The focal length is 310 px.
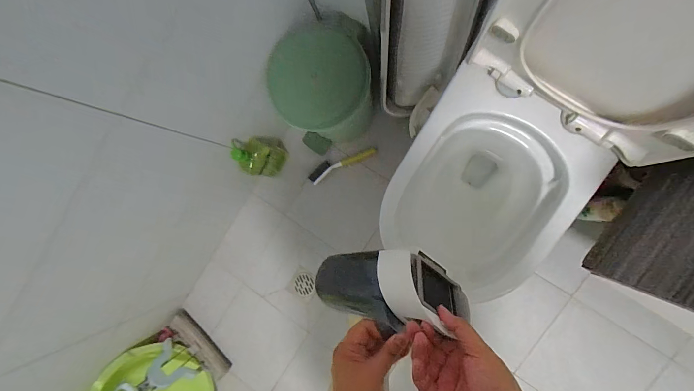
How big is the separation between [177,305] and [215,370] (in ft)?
0.89

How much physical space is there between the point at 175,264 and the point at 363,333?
2.807ft

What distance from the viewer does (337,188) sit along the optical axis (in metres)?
1.07

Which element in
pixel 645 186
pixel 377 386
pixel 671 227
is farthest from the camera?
pixel 645 186

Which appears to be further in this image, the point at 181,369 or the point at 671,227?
the point at 181,369

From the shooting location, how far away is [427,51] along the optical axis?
829 millimetres

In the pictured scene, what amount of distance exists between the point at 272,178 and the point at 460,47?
711mm

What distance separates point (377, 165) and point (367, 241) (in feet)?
0.87

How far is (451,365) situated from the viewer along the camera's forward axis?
327 mm

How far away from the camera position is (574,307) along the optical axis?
942mm

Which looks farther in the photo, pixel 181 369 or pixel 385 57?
pixel 181 369

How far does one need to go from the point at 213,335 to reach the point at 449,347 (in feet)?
3.53

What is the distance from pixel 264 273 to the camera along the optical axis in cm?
114.9

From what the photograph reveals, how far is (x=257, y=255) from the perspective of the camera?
1149mm

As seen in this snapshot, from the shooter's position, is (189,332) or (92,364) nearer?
(92,364)

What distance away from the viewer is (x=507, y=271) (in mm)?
642

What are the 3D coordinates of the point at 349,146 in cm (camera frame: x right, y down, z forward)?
(0.9, -16.3, 103.8)

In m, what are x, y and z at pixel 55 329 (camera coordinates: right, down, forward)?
(-0.651, 0.299, 0.687)

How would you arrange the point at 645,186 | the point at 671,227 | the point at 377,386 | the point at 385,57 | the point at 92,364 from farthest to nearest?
the point at 92,364
the point at 385,57
the point at 645,186
the point at 671,227
the point at 377,386

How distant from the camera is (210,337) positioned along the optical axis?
1.15 metres

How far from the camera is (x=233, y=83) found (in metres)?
0.88

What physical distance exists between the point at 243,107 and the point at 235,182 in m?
0.27

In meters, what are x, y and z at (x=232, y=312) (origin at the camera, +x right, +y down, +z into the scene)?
(-0.429, 0.438, 1.150)
